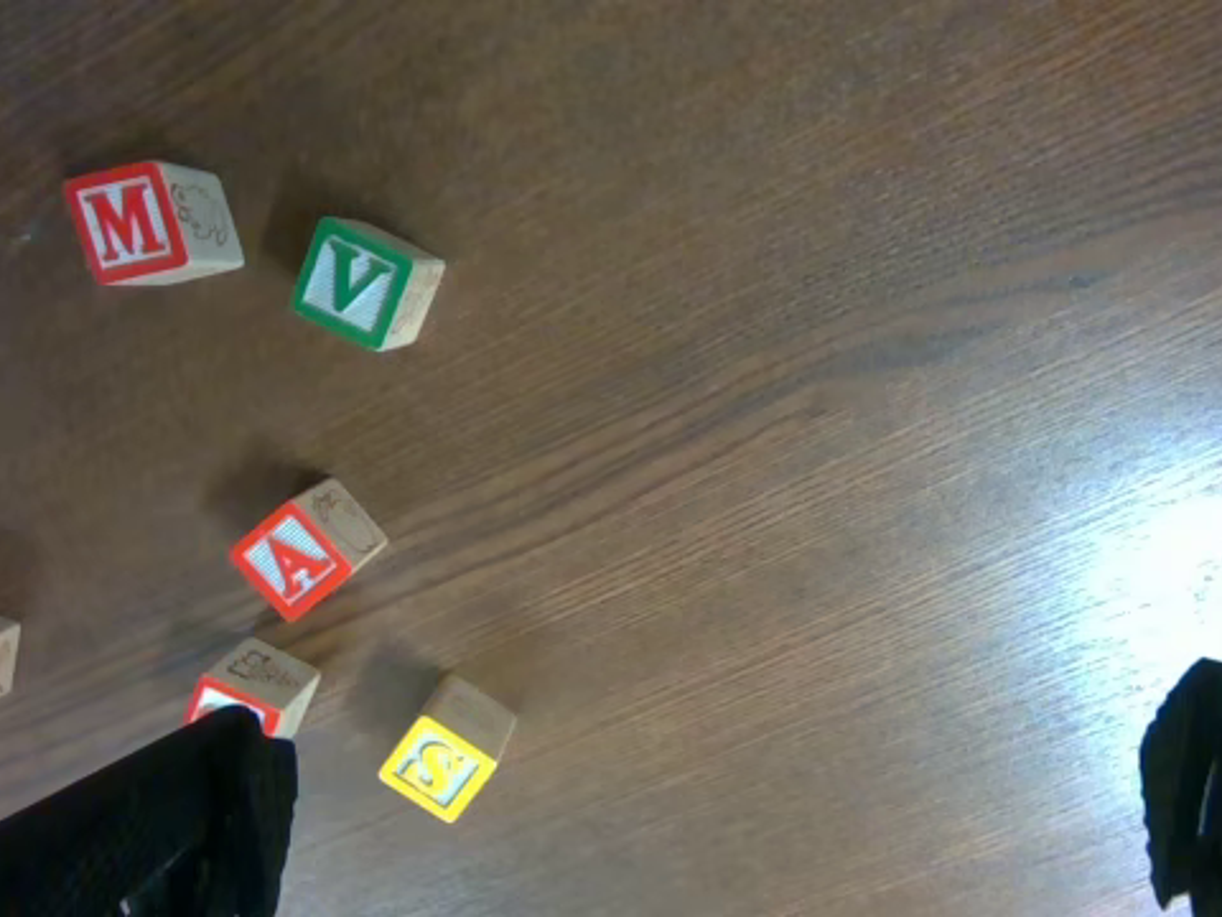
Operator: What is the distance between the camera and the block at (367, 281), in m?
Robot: Around 0.239 m.
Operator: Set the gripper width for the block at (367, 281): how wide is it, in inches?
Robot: Around 1.4 in.
